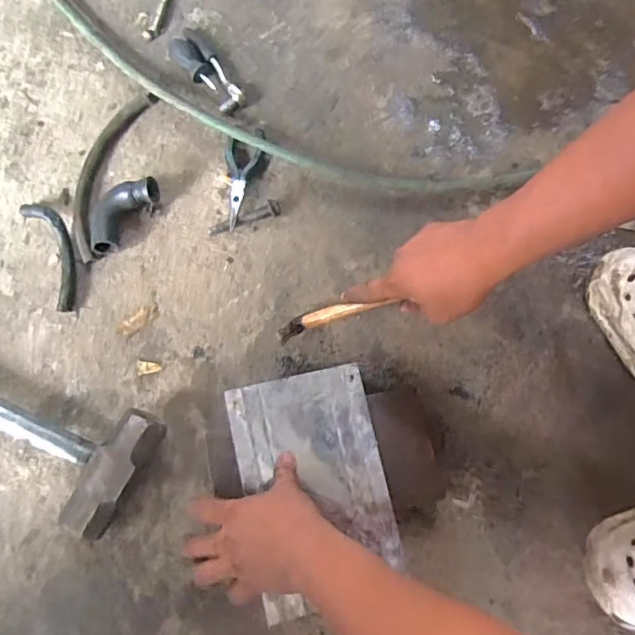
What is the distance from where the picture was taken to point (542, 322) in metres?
0.687

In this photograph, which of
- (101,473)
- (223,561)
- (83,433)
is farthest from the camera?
(83,433)

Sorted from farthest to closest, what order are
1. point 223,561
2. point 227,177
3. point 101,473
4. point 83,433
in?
point 227,177
point 83,433
point 101,473
point 223,561

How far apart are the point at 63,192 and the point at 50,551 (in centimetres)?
46.5

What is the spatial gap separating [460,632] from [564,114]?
2.346 feet

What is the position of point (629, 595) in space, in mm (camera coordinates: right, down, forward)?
(337, 300, 557)

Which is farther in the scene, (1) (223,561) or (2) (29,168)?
(2) (29,168)

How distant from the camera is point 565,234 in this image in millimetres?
416

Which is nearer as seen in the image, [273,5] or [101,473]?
[101,473]

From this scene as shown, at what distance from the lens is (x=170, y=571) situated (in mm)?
624

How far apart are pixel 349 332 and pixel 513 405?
0.228m

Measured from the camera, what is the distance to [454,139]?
737mm

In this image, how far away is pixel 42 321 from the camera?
2.234ft

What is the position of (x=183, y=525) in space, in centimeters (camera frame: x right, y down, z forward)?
(-16.6, 25.8, 64.0)

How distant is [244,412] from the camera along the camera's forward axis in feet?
1.983

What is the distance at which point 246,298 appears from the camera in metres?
0.692

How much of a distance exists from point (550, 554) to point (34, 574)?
2.024 ft

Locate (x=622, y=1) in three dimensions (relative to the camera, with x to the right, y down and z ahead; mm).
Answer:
(476, -493, 806)

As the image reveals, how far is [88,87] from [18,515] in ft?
1.936

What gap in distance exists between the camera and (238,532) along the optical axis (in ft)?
1.620

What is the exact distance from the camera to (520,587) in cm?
61.0

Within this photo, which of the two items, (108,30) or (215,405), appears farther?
(108,30)

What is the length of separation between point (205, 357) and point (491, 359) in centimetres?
37.2
